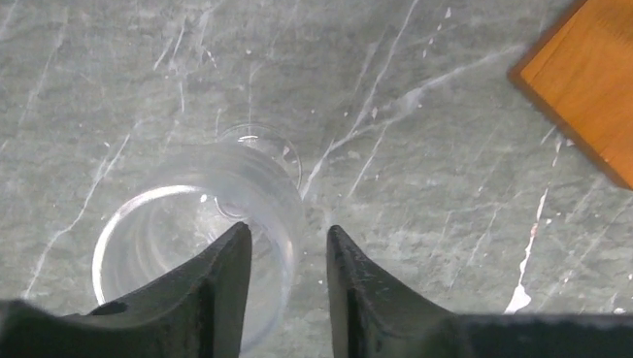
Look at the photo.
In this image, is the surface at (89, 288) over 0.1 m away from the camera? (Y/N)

Y

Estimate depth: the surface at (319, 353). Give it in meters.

0.326 m

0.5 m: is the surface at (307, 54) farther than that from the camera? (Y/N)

N

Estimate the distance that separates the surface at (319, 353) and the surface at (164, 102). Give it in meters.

0.221 m

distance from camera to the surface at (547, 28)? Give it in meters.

0.286 m

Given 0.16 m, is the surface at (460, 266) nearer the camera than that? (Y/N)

N

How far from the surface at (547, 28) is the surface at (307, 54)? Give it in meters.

0.164 m

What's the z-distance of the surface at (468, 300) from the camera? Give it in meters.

0.321 m

